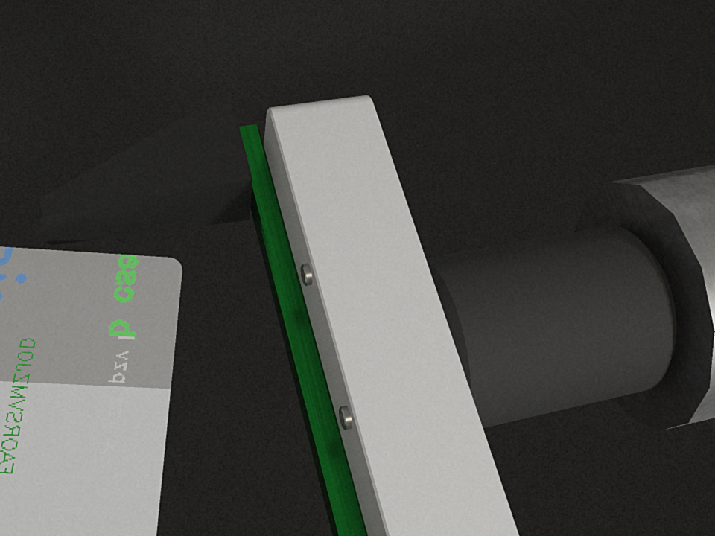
[INFO] the spot at (371, 268) observed depth: 19.8 cm
[INFO] the spot at (194, 336) camera range: 125.2 cm
[INFO] the spot at (657, 103) camera range: 145.5 cm
